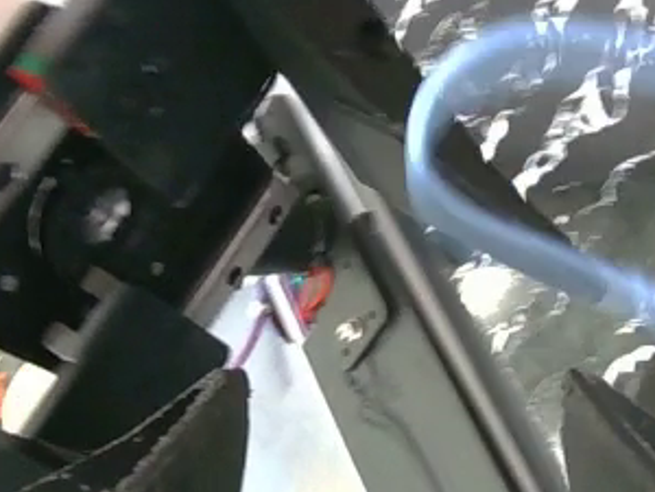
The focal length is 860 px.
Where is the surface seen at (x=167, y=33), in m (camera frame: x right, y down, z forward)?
(-0.029, -0.038, 0.160)

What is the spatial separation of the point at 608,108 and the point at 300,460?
14.21 inches

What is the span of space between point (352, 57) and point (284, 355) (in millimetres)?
483

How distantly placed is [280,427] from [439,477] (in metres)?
0.19

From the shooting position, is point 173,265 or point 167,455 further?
point 173,265

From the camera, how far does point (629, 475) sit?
0.317ft

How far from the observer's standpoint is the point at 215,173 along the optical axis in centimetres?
18.3

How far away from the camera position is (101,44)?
154 millimetres

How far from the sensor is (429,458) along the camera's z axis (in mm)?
498

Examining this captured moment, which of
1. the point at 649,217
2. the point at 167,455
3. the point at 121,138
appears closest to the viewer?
the point at 167,455

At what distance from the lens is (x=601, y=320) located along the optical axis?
0.39 metres

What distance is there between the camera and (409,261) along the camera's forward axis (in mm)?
515

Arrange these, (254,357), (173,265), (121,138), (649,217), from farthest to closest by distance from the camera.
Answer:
(254,357) → (649,217) → (173,265) → (121,138)

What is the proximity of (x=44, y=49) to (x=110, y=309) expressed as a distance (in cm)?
4.9

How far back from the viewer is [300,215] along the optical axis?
559 millimetres

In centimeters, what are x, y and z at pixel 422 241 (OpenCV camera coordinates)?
(5.7, -0.2, 50.4)

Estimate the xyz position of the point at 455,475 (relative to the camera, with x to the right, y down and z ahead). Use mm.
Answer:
(73, 131, 479)

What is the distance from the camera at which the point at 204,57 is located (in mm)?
166

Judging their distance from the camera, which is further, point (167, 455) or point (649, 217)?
point (649, 217)

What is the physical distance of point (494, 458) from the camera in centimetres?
45.7

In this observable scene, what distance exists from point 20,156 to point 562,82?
0.982 ft

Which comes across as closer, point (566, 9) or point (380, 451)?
point (566, 9)
